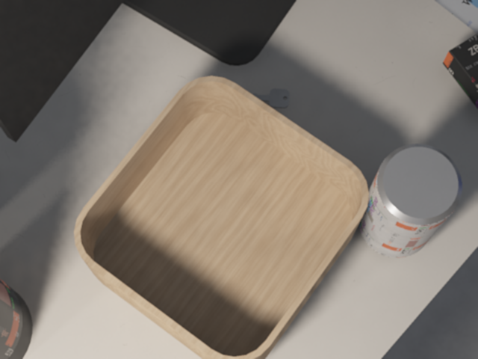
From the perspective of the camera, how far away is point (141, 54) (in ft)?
2.868

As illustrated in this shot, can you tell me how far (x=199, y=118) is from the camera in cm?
85.1

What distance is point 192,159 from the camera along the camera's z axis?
33.04 inches

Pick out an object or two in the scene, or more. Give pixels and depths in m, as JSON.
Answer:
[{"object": "can", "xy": [410, 200], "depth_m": 0.704}]

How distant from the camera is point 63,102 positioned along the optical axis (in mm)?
859

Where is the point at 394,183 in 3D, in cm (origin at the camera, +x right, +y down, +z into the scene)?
(12.0, 0.3, 70.8)

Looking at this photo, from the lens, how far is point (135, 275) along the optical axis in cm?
80.7

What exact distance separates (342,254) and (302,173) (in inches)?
3.25

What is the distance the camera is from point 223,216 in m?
0.823

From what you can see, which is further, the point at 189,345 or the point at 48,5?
the point at 189,345

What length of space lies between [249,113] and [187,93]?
0.196ft

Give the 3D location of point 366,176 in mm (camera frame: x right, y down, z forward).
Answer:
(116, -2, 838)

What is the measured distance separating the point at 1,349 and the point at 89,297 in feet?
0.344

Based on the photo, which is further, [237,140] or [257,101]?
[237,140]

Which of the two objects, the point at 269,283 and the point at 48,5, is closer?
the point at 48,5

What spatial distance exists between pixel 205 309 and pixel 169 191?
0.112m

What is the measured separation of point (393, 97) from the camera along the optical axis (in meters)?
0.861

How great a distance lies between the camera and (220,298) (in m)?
0.801
